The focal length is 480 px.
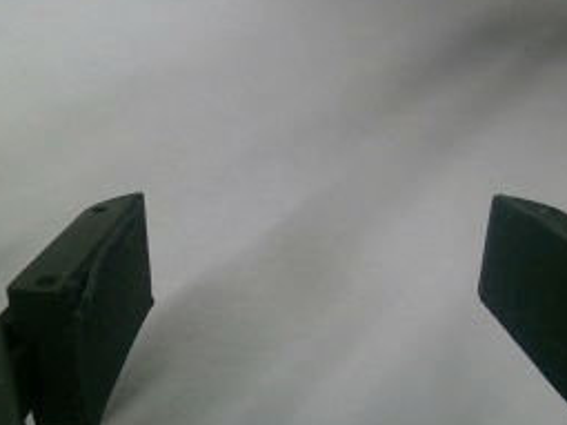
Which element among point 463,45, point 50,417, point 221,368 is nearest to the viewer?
point 50,417

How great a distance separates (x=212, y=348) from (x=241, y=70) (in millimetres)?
102

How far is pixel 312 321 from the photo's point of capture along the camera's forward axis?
13.7 centimetres

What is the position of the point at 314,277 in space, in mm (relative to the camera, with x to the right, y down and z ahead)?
(9, 19, 144)

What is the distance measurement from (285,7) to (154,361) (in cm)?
15.0

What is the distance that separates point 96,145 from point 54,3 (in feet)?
0.210

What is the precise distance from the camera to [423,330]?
0.477ft

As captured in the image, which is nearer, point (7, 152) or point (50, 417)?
point (50, 417)

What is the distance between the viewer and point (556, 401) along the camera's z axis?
0.477ft

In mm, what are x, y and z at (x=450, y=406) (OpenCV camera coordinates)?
(47, 54, 136)

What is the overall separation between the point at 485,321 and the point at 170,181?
0.353 ft

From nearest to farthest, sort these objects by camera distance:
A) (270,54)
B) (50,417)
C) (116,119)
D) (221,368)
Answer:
(50,417), (221,368), (116,119), (270,54)

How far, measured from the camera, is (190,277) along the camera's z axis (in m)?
0.134

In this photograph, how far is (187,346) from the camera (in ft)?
0.410

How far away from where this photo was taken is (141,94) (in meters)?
0.160

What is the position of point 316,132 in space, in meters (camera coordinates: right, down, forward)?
(0.012, -0.028, 0.172)

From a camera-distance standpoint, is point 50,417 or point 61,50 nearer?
point 50,417

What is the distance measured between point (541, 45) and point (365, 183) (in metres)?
0.137

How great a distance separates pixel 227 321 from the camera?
131mm

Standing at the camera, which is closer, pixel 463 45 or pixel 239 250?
pixel 239 250

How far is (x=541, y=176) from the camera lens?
0.625 ft

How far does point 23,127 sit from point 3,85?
0.018 meters

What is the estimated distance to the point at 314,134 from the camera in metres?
0.171
